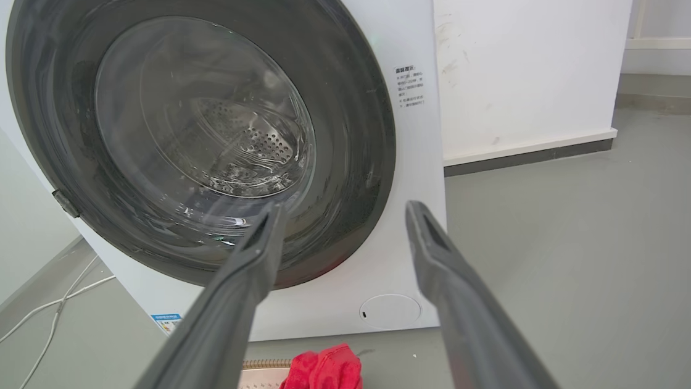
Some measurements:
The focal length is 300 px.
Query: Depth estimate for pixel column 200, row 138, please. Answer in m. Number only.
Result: 0.463
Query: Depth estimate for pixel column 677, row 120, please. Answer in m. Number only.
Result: 1.060
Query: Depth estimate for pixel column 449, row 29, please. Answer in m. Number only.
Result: 0.859
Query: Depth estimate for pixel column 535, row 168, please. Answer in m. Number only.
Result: 1.027
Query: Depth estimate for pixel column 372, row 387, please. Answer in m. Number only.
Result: 0.563
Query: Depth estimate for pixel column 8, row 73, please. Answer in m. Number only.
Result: 0.344
